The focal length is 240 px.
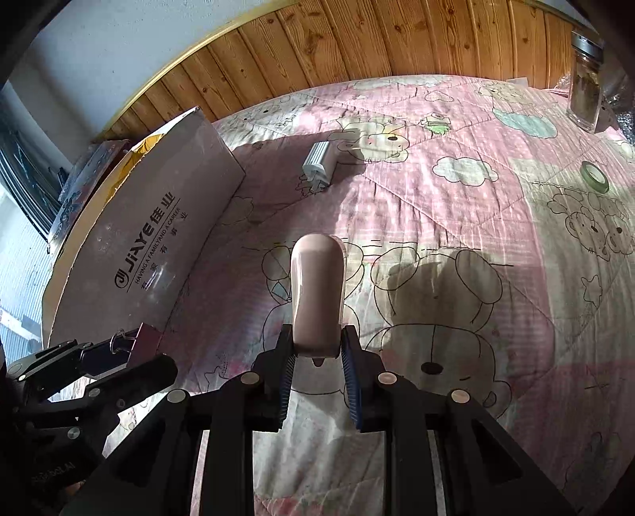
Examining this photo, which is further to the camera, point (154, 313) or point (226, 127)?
point (226, 127)

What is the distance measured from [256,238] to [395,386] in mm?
203

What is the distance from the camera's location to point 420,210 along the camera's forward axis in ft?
0.627

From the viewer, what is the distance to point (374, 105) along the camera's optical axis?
0.304m

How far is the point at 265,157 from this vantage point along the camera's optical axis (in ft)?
1.047

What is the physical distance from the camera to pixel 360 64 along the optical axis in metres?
0.362

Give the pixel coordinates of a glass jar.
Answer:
(585, 91)

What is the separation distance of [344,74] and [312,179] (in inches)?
14.14

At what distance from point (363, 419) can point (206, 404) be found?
0.167 ft

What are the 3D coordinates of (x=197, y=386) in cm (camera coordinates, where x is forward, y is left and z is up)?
(18.1, 10.5, -10.2)

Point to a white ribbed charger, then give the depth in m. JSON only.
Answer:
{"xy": [318, 165], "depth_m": 0.225}

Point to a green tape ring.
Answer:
[594,177]

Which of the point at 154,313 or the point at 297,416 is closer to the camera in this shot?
the point at 297,416

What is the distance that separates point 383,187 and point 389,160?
0.136 feet

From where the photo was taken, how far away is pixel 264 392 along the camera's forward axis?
7.3 centimetres

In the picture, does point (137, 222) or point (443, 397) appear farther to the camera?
point (137, 222)

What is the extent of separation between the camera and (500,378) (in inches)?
4.36

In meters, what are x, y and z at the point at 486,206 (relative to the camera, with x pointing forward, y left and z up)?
(0.168, -0.148, 0.056)

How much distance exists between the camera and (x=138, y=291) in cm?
19.3

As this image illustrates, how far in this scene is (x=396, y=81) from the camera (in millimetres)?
333
